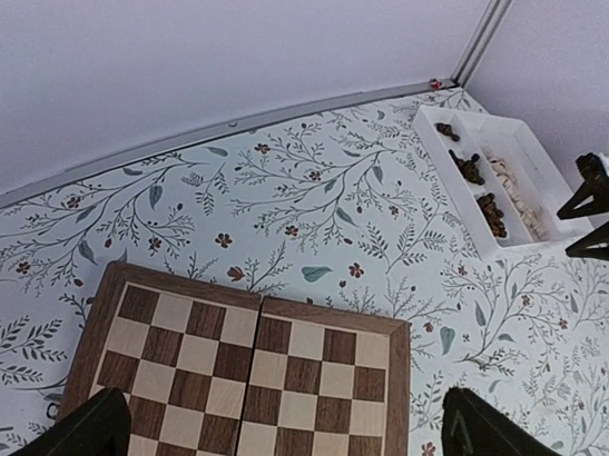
Input: what's the real distance the surface at [12, 135] to the surface at [483, 396]
Report lengths in inches.
Output: 23 inches
Input: How long would a straight line from the surface at [33, 328] to the surface at [207, 333] be? Report lengths in inches.
Output: 7 inches
Input: Tell me whether the surface at [39, 236] is closer to the camera than the surface at [353, 7]. (yes/no)
Output: yes
Input: I'm wondering how far the surface at [39, 236] is from the surface at [353, 7]. Report lengths in inches.
Output: 19 inches
